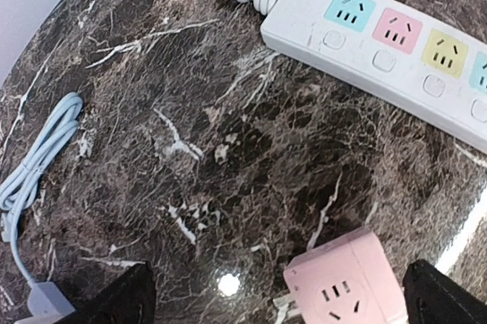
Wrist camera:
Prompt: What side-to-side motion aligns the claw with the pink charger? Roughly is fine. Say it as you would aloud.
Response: Right four centimetres.

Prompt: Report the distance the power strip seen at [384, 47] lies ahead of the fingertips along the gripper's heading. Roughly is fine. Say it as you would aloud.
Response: Sixteen centimetres.

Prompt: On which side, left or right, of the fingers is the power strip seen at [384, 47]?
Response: Right.

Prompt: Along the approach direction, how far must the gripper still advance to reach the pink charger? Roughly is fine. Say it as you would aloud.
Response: Four centimetres.

